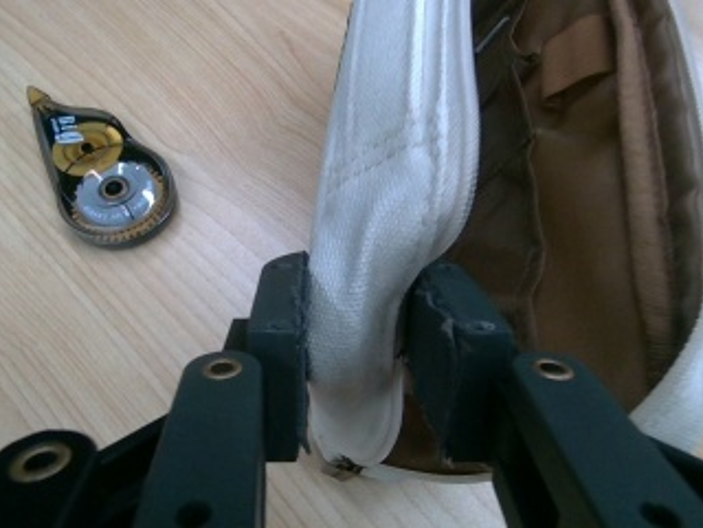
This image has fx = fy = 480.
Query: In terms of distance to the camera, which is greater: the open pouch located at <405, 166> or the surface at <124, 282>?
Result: surface at <124, 282>
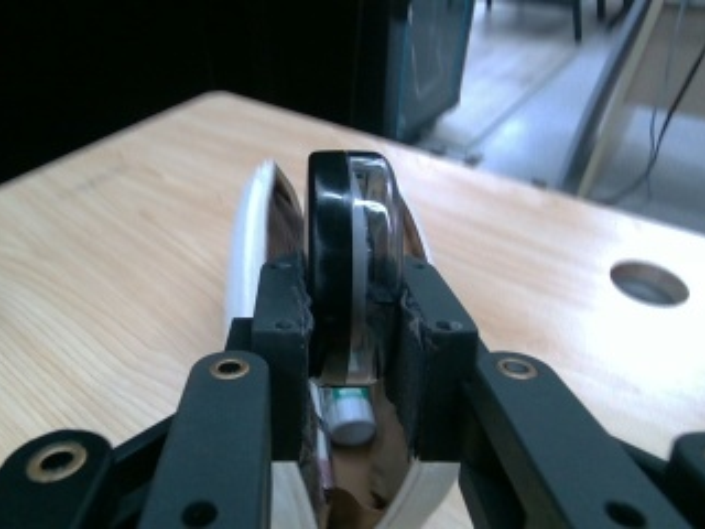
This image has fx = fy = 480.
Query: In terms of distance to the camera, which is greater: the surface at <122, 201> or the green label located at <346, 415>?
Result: surface at <122, 201>
